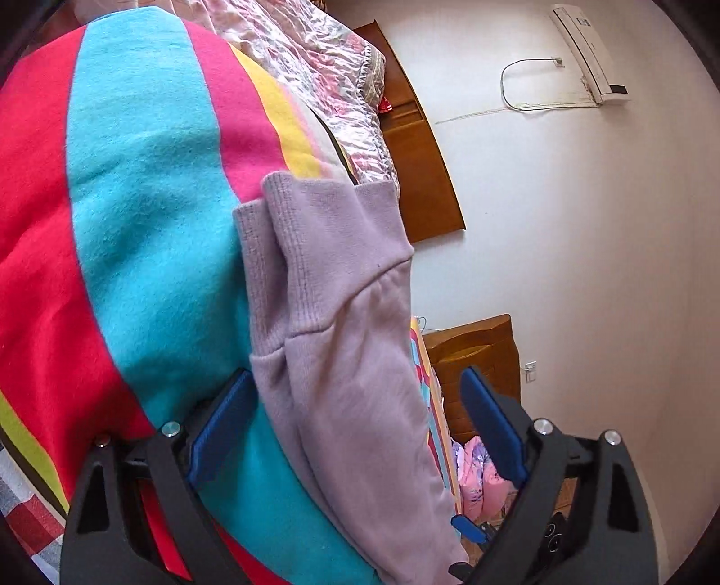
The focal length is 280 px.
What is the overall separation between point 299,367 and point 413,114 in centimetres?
168.0

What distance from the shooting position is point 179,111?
72 mm

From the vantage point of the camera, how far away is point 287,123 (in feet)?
0.462

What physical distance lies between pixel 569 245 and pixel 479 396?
1.923m

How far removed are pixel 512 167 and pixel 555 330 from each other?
3.806 feet

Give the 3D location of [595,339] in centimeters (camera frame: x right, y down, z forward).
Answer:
(183.9, 33.0, 156.5)

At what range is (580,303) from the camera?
1518 millimetres

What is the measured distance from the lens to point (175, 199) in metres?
0.072

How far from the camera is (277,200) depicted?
97mm

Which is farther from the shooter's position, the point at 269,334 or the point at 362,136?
the point at 362,136

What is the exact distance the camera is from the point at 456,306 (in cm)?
171.9

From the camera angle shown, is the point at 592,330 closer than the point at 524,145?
No

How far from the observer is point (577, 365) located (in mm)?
1661

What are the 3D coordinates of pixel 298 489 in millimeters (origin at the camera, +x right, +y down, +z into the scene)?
(-27, 87, 101)

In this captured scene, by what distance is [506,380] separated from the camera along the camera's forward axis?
5.584ft

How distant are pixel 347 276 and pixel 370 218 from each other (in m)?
0.059

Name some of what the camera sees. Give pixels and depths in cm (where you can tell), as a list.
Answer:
- ribbed cuffs (315,216): 11.7 cm
- air conditioner (589,50)
